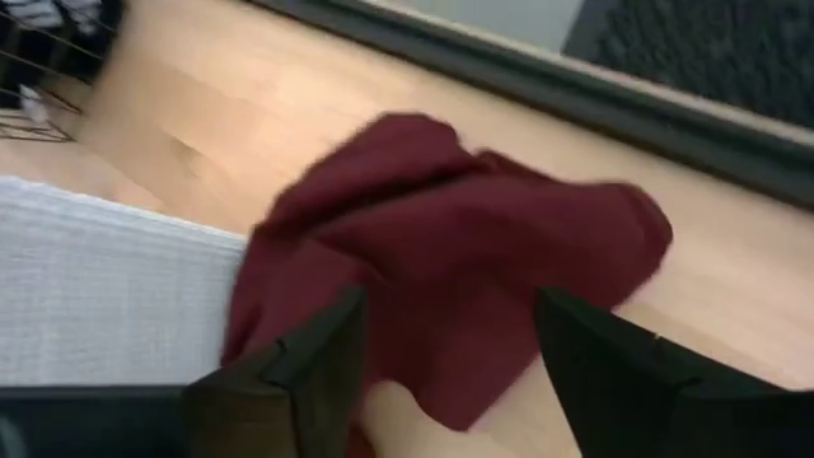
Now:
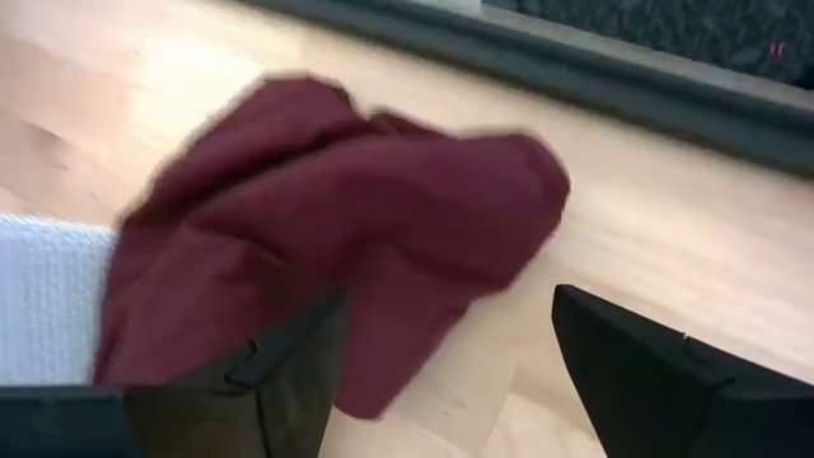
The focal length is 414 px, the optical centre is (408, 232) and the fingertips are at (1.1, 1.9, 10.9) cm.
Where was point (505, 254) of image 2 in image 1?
[600, 294]
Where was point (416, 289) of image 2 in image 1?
[511, 316]
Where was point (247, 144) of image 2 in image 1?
[367, 172]
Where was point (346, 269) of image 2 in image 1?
[448, 291]
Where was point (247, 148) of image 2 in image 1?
[366, 175]
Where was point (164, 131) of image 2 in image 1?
[287, 153]
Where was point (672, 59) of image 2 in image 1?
[777, 122]
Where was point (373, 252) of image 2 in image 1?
[475, 279]
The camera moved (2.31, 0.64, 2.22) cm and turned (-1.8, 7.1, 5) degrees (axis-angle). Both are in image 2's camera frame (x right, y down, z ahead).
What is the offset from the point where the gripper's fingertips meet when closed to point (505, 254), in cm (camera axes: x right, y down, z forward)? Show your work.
Same point in image 1: (600, 294)
Lens distortion: small
Without the rotation = (600, 294) rotated by (1.8, -7.1, -5) degrees = (544, 264)
Parallax in x = 544 − 505 = 39 px
Pixels from centre = 544 − 408 = 136 px
Depth = (focal length × move right − pixels from centre × move ahead) ÷ parallax = (414 × 2.31 − 136 × 2.22) ÷ 39 = (956.34 − 301.92) ÷ 39 = 654.42 ÷ 39 = 16.8 cm
Right of the camera = (x − centre x) × depth ÷ focal length = (505 − 408) × 16.8 ÷ 414 = 3.9 cm
Down from the camera = (y − centre y) × depth ÷ focal length = (254 − 232) × 16.8 ÷ 414 = 0.9 cm
Offset = (right, down, depth) − fingertips = (3.9, 0.9, 16.8) − (1.1, 1.9, 10.9) = (2.8, -1.0, 5.9) cm
Would the fingertips close on that exact spot? no
